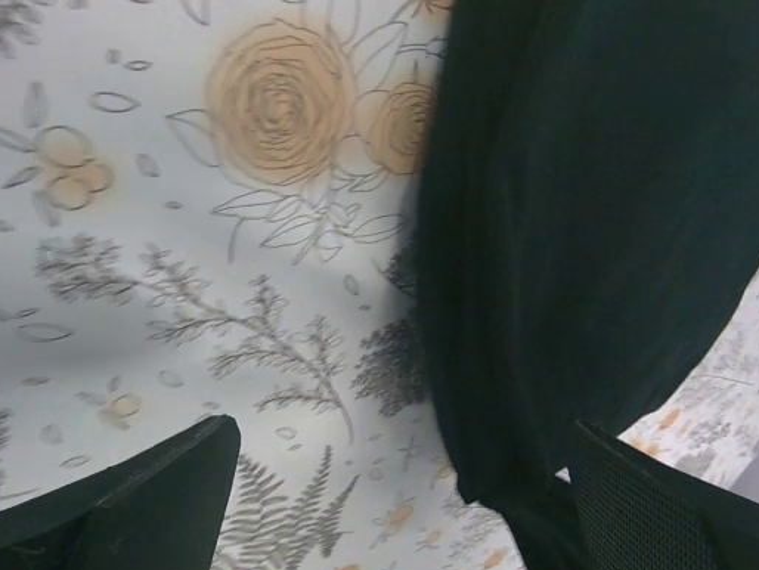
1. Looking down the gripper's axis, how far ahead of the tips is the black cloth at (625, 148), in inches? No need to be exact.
4
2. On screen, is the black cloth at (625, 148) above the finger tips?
yes
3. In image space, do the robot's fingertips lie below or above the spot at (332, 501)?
above
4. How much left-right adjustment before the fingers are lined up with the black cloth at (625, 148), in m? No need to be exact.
right by 0.08
